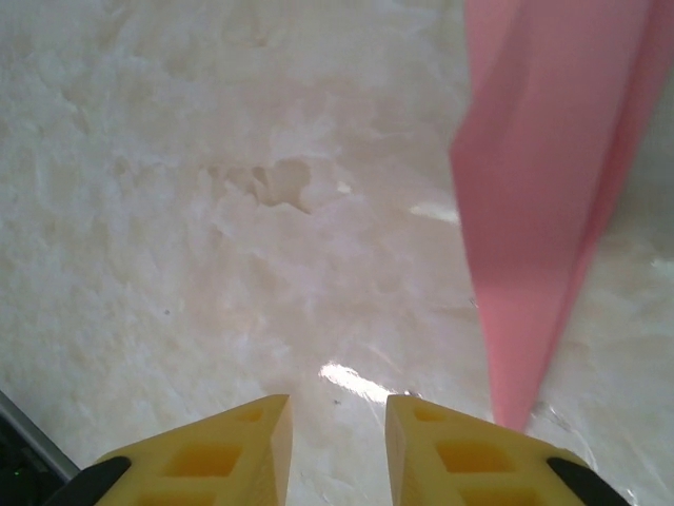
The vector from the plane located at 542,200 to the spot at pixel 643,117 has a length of 41 mm.
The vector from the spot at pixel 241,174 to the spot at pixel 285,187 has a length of 32 mm.
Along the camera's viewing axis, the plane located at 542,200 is 156 mm out.
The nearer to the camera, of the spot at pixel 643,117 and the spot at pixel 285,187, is the spot at pixel 643,117.
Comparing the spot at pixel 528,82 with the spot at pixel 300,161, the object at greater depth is the spot at pixel 300,161.
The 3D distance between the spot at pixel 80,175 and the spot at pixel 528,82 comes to 315 mm.
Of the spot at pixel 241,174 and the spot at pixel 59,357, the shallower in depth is the spot at pixel 241,174.
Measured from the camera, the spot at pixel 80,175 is 317 mm away.
